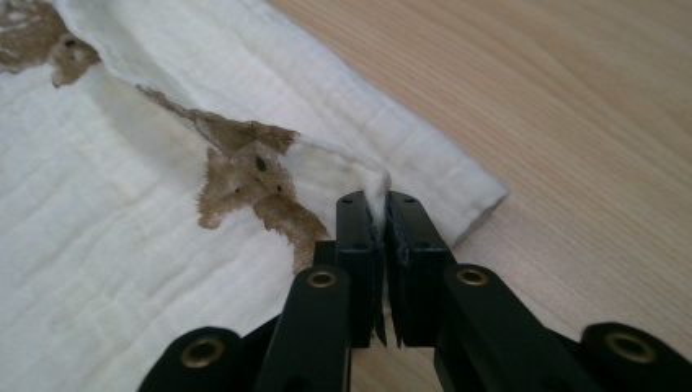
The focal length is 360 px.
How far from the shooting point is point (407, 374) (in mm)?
113

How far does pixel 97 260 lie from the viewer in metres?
0.128

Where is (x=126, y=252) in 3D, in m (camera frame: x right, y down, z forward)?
(-0.070, 0.018, 0.113)

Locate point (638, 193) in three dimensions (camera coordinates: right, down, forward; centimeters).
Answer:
(11.4, -0.1, 13.7)

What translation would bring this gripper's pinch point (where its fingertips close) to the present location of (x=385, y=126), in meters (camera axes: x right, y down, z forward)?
(0.006, -0.032, 0.020)

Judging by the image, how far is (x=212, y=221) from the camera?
0.117m

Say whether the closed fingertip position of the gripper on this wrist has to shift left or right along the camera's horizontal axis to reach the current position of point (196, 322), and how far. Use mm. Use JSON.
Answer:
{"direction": "left", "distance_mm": 50}

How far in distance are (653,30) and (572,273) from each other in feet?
0.450

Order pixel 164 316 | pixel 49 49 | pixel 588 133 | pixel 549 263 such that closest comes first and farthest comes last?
pixel 164 316
pixel 549 263
pixel 588 133
pixel 49 49

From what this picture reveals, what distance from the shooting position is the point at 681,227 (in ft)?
0.428

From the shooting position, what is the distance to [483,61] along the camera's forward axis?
16.6 centimetres

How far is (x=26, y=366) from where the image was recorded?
0.117 meters

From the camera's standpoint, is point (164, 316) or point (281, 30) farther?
point (281, 30)

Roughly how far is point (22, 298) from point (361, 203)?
0.130 m

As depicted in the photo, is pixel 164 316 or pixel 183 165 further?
pixel 183 165

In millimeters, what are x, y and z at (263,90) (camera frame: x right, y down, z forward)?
(-36, -46, 154)

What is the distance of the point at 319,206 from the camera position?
118mm

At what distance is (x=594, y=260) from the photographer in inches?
4.97

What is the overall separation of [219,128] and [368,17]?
10.0 centimetres

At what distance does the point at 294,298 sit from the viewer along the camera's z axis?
0.063 meters

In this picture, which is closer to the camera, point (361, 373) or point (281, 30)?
point (361, 373)

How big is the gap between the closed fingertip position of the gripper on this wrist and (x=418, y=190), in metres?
0.019

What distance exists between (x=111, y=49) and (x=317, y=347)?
0.181m

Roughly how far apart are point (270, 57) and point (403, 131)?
75 mm

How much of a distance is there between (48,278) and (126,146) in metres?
0.056

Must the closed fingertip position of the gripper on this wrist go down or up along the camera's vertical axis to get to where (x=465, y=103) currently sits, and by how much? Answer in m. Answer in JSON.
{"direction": "up", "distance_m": 0.047}

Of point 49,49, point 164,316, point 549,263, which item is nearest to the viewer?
point 164,316
